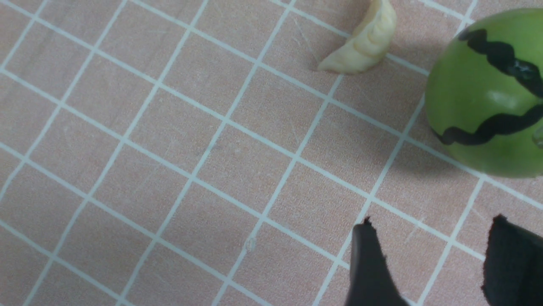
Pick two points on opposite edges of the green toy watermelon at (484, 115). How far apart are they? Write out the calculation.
Physical span ~ 6.8 cm
Edge pixels: (484, 18), (484, 172)
Apparent span = 172 - 18 = 154 px
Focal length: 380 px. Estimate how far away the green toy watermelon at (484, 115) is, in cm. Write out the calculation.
Distance from the camera = focal length * physical span / apparent span = 380 * 6.8 / 154 = 16.8 cm
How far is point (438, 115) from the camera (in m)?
0.18
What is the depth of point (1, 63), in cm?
24.8
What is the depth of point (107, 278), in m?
0.22
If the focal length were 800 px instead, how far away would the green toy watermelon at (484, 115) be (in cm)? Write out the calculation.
Distance from the camera = focal length * physical span / apparent span = 800 * 6.8 / 154 = 35.3 cm
